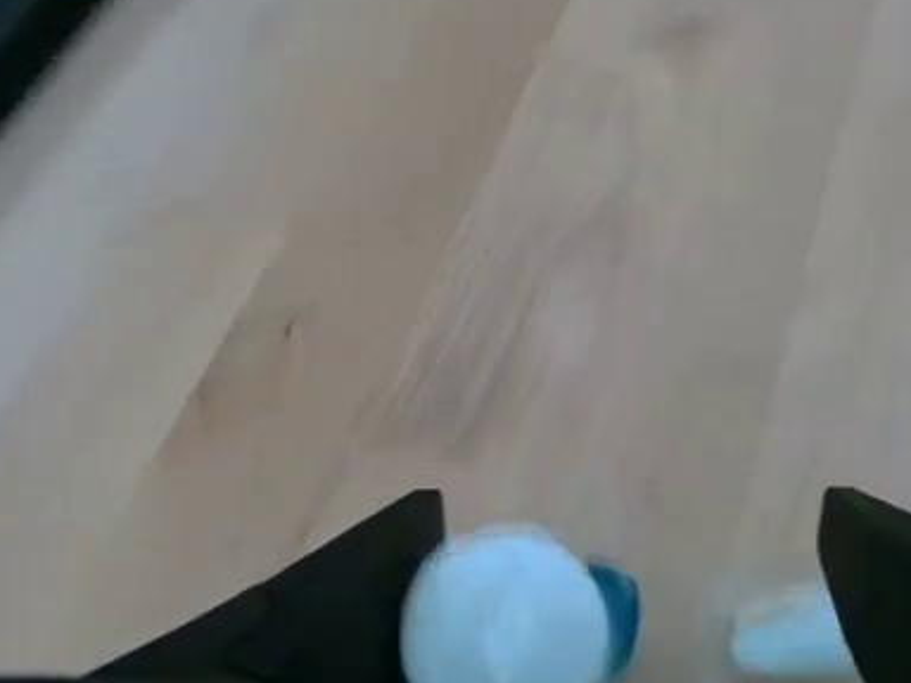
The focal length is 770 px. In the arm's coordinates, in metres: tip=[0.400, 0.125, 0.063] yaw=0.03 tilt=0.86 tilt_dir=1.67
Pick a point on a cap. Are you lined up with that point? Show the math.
Cap: at (501, 636)
Going straight down, the gripper lands at: (627, 612)
Offset right in the image: about -0.014 m
Offset up in the image: about -0.022 m
Image right, in the arm's axes = (cos(yaw), sin(yaw)) = (cos(0.03), sin(0.03)) = (1.000, 0.030)
Image up, in the arm's axes = (-sin(yaw), cos(yaw)) = (-0.030, 1.000)
Move = offset right * image right + offset up * image up = -0.014 * (1.000, 0.030) + (-0.022) * (-0.030, 1.000) = (-0.013, -0.022) m
Target = tip + move = (0.400, 0.125) + (-0.013, -0.022) = (0.387, 0.103) m
Distance to move = sqrt((-0.013)^2 + (-0.022)^2) = 0.026 m
Lined up (within 0.02 m)? 0.026 >= 0.02, so no
